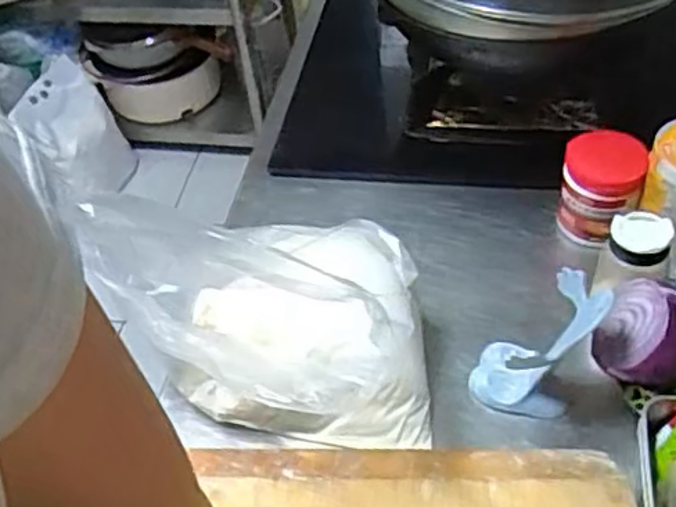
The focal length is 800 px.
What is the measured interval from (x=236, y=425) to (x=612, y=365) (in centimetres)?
29.9

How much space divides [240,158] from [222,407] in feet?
4.898

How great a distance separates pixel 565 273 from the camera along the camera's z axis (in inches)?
24.19

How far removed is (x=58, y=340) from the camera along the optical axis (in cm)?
24.0

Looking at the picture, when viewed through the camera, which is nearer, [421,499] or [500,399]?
[421,499]

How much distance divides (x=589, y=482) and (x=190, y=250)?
0.321 metres

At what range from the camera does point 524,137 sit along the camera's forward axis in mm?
867

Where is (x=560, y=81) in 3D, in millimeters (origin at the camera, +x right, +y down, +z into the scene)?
(245, -190, 881)

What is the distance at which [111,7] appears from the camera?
1.865 meters

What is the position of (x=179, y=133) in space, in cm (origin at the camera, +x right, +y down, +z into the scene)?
(-41.0, -31.0, 207.7)

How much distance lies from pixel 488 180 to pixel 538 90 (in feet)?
0.434

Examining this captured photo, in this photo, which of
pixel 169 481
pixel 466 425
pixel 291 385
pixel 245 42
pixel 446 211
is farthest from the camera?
pixel 245 42

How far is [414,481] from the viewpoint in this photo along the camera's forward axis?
0.580 meters

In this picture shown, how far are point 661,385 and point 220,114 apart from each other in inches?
62.63

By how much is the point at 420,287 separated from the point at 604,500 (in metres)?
0.262

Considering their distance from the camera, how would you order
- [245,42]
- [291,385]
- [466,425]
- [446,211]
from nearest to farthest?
1. [291,385]
2. [466,425]
3. [446,211]
4. [245,42]

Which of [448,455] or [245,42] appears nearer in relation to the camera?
[448,455]

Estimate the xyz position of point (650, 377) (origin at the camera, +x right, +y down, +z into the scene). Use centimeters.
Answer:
(22.7, 9.0, 58.1)

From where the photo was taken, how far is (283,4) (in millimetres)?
1843

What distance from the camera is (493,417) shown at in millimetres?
650

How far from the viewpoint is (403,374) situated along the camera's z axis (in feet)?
2.047

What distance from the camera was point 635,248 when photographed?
2.063 feet

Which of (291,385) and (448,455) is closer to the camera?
(291,385)
